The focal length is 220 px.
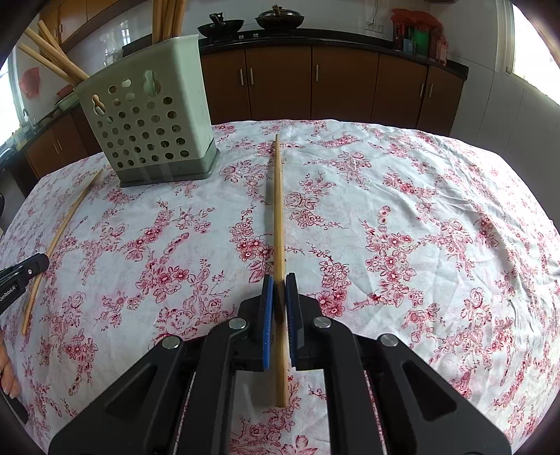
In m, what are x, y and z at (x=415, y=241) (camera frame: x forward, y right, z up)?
(0.148, 0.109, -0.011)

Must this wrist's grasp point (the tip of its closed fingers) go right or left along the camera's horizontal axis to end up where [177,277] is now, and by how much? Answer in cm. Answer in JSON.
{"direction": "left", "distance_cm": 7.2}

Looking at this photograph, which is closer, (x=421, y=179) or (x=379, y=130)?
(x=421, y=179)

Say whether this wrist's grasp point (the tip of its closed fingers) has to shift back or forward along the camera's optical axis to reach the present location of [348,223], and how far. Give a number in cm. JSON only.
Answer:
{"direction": "forward", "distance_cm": 3.5}

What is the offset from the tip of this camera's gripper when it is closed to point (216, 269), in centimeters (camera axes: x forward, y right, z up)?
(1.0, -4.4, 0.8)

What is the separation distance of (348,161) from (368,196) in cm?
5.8

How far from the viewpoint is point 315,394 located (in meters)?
0.09

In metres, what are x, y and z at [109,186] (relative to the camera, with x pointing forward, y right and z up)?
(0.217, -0.225, 0.054)

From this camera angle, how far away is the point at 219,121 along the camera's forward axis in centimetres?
125.0

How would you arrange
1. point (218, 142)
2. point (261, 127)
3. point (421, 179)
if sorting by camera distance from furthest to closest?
point (261, 127) > point (218, 142) > point (421, 179)

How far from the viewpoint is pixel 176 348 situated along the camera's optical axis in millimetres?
61

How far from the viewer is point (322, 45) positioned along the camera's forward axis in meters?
0.88

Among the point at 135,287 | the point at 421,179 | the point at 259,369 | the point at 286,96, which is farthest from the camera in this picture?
the point at 286,96

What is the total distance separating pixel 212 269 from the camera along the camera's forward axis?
140mm

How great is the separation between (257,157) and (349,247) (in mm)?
143

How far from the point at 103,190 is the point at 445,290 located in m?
0.38

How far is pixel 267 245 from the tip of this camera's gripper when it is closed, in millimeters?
34

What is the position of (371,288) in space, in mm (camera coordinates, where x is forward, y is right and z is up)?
(126, 59, -39)

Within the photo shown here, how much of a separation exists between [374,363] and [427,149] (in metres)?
0.32

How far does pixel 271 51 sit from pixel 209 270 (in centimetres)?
127.7

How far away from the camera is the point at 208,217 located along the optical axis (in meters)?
0.17

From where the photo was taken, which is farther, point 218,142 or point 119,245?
point 218,142

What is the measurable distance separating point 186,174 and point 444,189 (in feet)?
0.94

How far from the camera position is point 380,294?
123 mm

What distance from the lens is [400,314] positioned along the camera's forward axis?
11.2 centimetres

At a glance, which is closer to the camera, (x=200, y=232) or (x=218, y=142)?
(x=200, y=232)

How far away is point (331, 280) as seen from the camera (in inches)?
5.21
